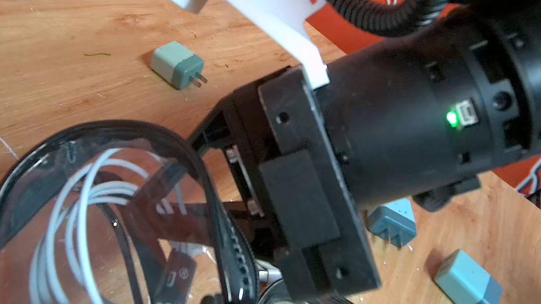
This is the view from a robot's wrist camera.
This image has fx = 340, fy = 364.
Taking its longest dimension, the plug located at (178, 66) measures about 6.0 cm.
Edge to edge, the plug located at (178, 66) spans 4.1 cm.
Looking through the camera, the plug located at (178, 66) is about 36.3 cm away.
